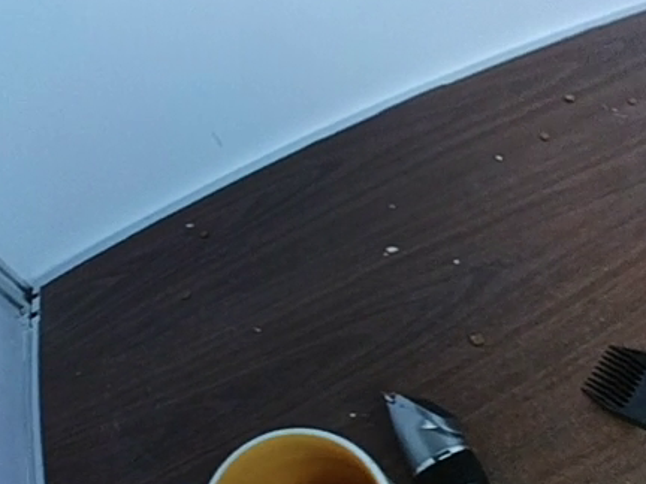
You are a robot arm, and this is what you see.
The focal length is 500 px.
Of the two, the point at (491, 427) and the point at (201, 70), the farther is the point at (201, 70).
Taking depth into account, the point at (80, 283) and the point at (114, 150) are 14.9 cm apart.
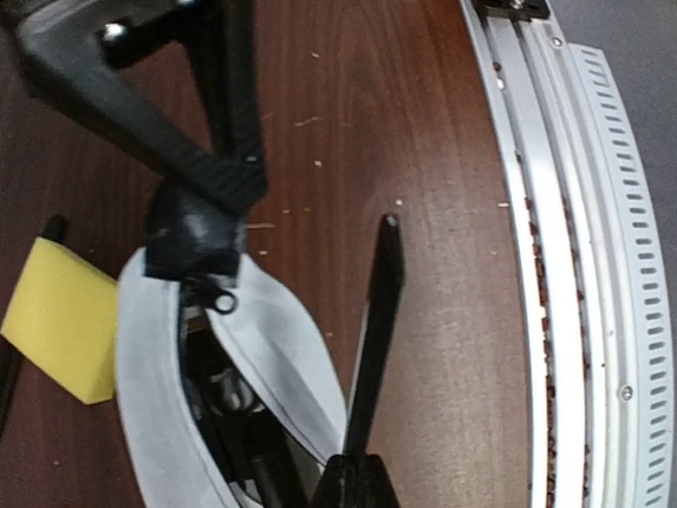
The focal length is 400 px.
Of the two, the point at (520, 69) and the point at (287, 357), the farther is the point at (520, 69).
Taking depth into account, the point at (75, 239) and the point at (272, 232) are 14.2 cm apart.
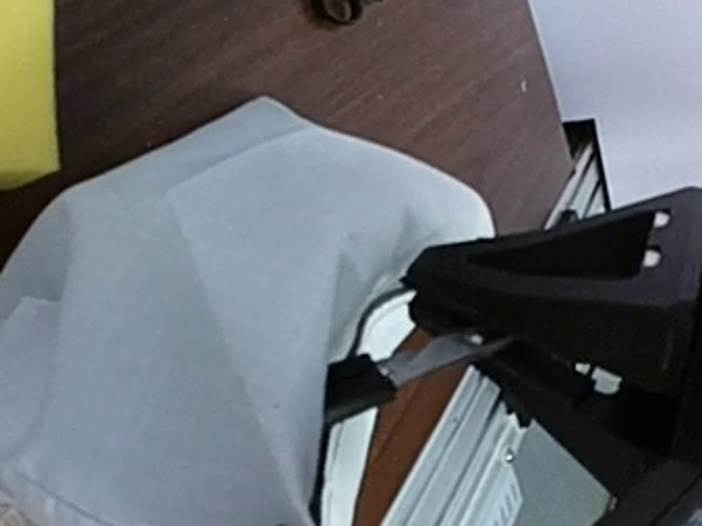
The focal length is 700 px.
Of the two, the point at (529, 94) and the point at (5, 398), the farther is the point at (529, 94).
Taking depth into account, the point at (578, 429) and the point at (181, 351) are 8.9 cm apart.
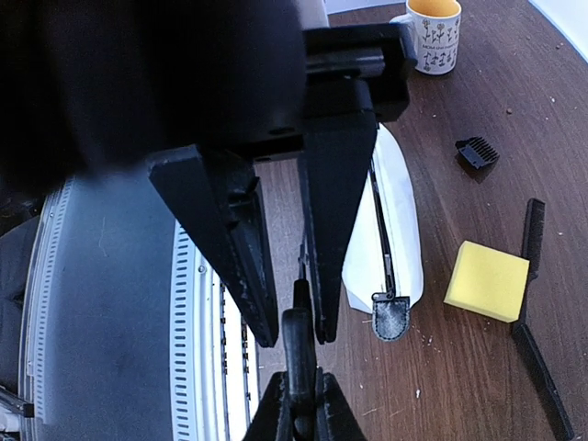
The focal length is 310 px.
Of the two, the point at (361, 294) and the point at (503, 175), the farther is the point at (503, 175).
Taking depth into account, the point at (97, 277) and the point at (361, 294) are 45.2 cm apart.
